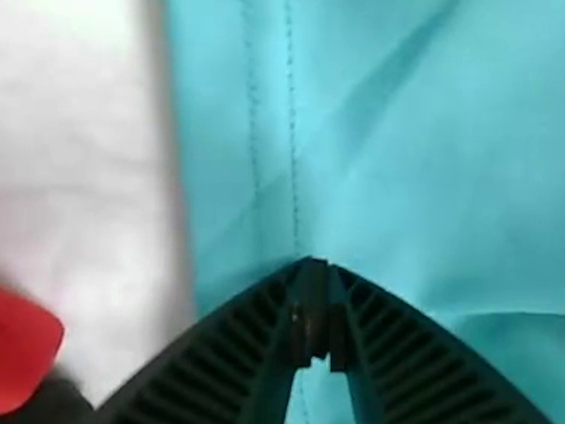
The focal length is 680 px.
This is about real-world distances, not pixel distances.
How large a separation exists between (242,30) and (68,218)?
5.6cm

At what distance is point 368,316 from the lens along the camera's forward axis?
0.359 feet

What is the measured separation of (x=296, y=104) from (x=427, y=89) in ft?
0.082

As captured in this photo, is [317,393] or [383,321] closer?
[383,321]

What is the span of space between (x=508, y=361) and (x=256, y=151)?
0.073 metres

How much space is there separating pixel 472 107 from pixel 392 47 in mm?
20

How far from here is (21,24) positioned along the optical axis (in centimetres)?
13.1

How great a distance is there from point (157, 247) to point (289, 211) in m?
0.032

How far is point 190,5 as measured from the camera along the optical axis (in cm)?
11.9

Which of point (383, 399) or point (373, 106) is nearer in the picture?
point (383, 399)

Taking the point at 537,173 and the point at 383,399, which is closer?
the point at 383,399

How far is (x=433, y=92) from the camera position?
126 mm

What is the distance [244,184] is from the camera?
131 mm

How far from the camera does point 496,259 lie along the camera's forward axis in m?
0.138

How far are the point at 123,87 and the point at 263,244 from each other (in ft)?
0.132

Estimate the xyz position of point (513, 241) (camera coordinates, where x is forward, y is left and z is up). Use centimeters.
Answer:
(13.6, -4.7, -0.6)

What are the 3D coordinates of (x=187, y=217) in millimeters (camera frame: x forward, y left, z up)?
(143, 19, -1)

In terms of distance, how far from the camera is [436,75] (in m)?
0.125

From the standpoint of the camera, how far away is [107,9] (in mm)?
128

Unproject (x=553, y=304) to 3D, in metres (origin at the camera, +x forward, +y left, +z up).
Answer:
(0.141, -0.058, -0.020)

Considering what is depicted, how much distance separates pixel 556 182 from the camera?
0.431 feet
